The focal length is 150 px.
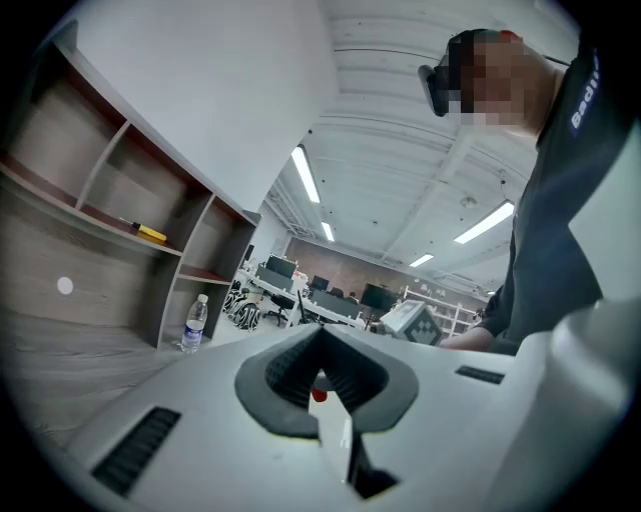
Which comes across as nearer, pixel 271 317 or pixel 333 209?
pixel 271 317

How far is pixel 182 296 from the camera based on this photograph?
0.480m

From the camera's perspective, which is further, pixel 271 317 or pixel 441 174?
pixel 271 317

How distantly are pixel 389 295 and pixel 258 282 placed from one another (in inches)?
142.86

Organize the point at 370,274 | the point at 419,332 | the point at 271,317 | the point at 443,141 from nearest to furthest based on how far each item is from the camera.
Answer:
the point at 419,332, the point at 443,141, the point at 271,317, the point at 370,274

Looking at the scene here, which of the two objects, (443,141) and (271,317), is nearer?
(443,141)

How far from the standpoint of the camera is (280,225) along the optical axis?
459.2cm

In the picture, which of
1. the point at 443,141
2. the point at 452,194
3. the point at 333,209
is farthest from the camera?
the point at 333,209

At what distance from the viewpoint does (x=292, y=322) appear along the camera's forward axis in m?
2.777

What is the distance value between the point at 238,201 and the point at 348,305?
86.81 inches

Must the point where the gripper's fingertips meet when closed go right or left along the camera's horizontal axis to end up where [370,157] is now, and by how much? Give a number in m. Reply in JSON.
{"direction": "right", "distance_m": 0.681}

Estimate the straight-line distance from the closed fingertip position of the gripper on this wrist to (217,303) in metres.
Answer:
0.657

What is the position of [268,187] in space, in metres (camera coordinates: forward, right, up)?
(0.791, -0.292, 0.372)

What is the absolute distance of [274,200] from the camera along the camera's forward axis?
382.7cm

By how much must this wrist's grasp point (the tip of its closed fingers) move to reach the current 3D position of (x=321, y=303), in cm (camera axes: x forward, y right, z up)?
(235.3, -0.2, -79.7)

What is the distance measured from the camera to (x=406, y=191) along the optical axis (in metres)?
2.140

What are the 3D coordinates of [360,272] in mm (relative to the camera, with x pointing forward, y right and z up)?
(4420, 1179, -584)

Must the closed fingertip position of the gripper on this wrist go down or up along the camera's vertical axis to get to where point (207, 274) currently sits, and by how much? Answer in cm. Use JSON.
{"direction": "down", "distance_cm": 3.2}

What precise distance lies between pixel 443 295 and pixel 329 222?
4.213m

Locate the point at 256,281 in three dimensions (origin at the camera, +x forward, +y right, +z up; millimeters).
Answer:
(2657, -1182, -530)

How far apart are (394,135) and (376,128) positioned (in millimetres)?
224

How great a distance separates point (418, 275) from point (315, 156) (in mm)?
4327

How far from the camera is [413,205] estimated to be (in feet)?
7.725

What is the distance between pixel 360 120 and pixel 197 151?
1769 mm

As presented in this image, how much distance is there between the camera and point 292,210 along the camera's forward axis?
388.9 cm

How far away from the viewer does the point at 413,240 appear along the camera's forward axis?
134.31 inches

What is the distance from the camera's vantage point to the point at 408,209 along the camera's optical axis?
2508mm
